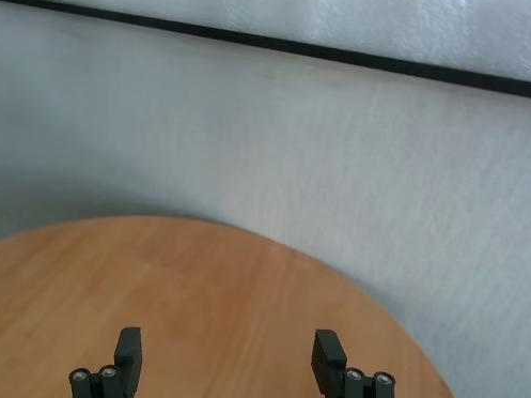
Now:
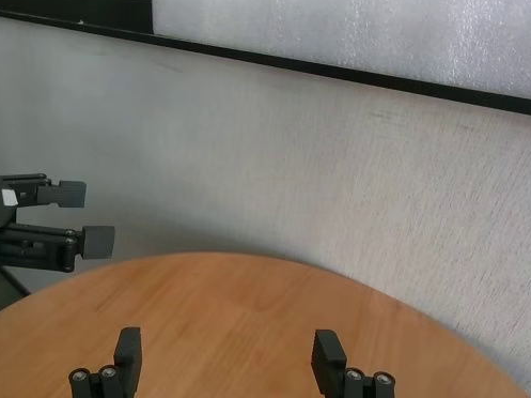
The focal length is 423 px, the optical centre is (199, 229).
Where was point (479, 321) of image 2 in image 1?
[359, 261]
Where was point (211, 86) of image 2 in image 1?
[113, 52]
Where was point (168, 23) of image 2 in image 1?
out of view
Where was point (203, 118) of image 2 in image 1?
[109, 85]
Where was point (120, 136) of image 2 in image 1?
[31, 107]
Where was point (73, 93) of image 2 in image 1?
out of view
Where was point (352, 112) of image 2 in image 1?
[240, 74]
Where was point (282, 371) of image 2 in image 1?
[183, 317]
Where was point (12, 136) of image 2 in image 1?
out of view
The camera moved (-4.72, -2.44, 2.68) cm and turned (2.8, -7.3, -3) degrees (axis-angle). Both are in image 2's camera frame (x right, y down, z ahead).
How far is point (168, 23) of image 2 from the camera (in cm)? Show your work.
Match in image 1: out of view, so can't triangulate
Estimated depth ~ 54.8 cm
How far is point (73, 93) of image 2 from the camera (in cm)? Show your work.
Match in image 1: out of view, so can't triangulate
Estimated depth ~ 82.2 cm
